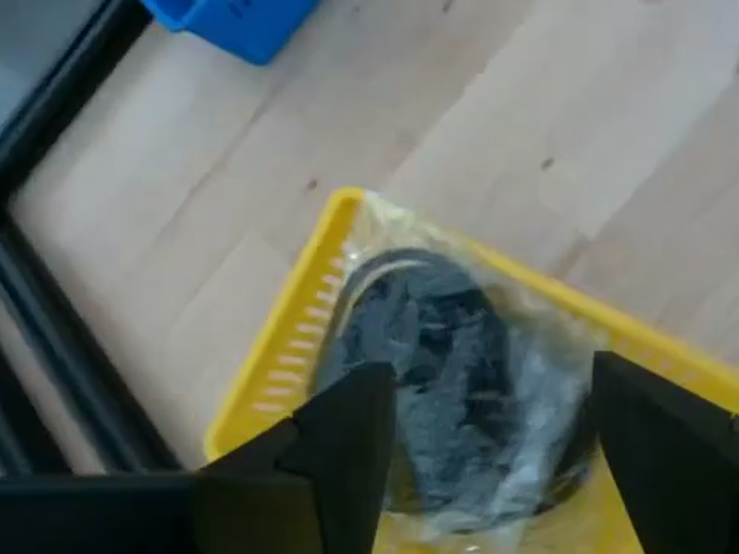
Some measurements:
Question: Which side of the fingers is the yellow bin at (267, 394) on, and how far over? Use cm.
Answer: 7.8 centimetres to the left

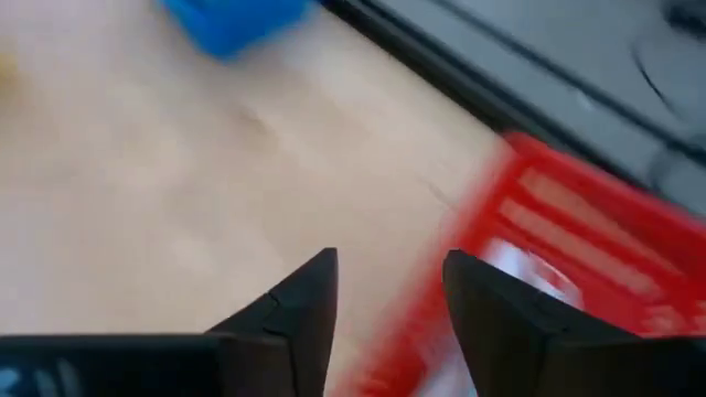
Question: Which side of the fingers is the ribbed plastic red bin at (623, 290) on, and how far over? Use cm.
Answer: 12.5 centimetres to the right

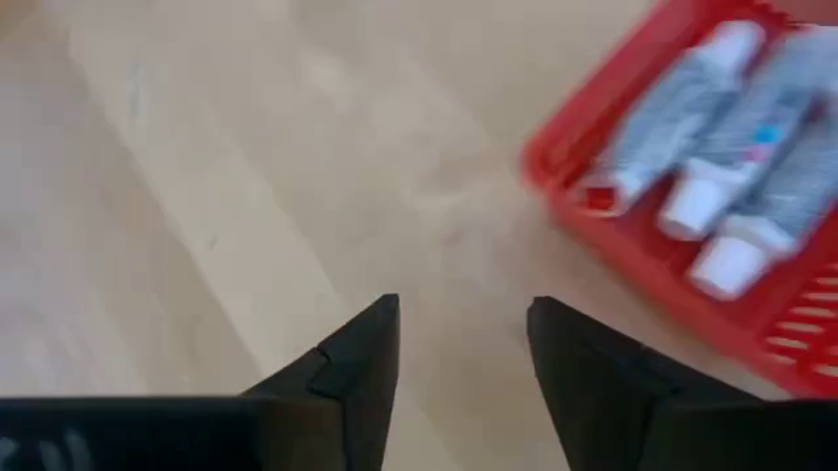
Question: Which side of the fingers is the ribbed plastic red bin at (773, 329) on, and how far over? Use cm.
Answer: 12.0 centimetres to the right

